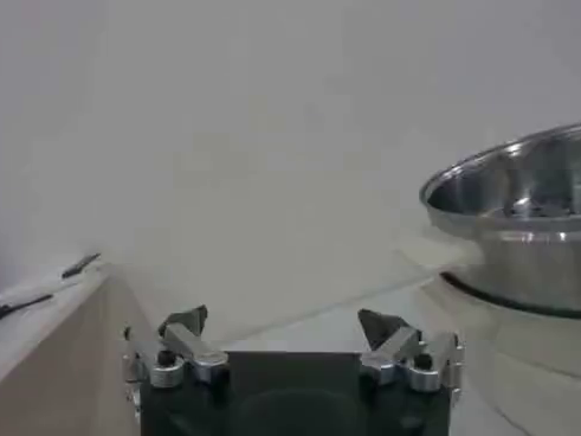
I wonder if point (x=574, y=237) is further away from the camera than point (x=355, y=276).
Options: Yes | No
No
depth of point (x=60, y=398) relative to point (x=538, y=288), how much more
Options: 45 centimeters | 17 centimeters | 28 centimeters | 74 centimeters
28 centimeters
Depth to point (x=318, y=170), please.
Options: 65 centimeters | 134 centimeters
65 centimeters
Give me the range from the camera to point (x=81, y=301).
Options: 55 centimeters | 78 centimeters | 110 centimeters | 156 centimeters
55 centimeters
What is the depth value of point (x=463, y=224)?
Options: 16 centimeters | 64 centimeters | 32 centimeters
32 centimeters
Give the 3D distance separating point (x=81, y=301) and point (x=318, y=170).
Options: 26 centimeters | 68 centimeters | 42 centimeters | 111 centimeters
42 centimeters
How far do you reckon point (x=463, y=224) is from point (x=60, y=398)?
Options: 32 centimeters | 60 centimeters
60 centimeters
